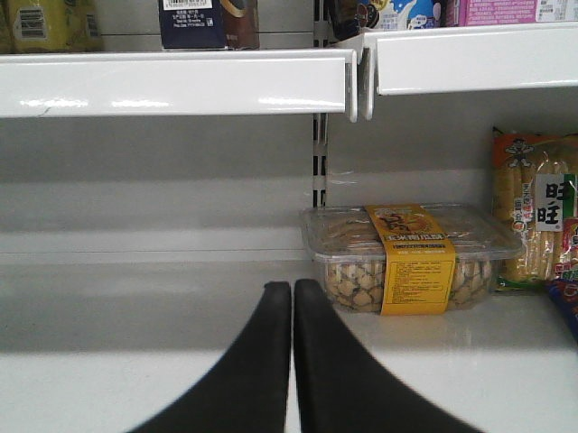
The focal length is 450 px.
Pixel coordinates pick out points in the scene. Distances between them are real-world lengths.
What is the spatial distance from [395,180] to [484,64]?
411 mm

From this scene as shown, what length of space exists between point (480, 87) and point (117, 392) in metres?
0.406

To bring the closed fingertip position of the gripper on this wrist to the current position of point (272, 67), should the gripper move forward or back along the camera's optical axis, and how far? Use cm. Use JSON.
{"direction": "forward", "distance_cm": 11.3}

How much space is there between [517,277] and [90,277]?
1.888 ft

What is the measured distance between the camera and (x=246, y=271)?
0.638 m

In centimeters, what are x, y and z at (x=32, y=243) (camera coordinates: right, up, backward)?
(-38.6, -5.9, -66.2)

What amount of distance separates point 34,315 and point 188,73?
458mm

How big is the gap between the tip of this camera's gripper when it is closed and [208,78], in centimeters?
15.7

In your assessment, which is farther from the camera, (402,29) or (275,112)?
(402,29)

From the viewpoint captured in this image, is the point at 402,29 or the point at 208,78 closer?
the point at 208,78

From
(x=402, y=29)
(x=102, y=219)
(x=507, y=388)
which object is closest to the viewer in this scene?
(x=402, y=29)

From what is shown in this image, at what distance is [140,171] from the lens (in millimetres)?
624

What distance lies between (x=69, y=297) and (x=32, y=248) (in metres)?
0.137

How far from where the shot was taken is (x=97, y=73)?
238 millimetres

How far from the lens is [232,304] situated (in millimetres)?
562

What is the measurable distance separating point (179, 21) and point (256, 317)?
281 mm

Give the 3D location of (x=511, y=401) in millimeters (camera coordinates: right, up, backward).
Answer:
(198, -179, -403)

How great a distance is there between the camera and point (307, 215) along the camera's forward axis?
0.614 metres

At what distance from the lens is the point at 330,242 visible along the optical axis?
0.525m

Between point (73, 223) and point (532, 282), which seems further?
point (73, 223)

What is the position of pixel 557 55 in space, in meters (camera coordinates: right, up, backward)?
(0.130, 0.073, -0.219)

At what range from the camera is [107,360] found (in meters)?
0.467

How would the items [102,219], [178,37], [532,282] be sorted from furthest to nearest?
[102,219], [532,282], [178,37]

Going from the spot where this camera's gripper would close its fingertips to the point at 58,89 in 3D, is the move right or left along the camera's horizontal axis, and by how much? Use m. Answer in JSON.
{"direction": "left", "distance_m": 0.125}

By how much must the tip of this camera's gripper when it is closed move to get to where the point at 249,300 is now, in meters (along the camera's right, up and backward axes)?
(-0.054, -0.095, -0.447)

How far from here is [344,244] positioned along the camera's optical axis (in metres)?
0.517

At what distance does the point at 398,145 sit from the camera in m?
0.608
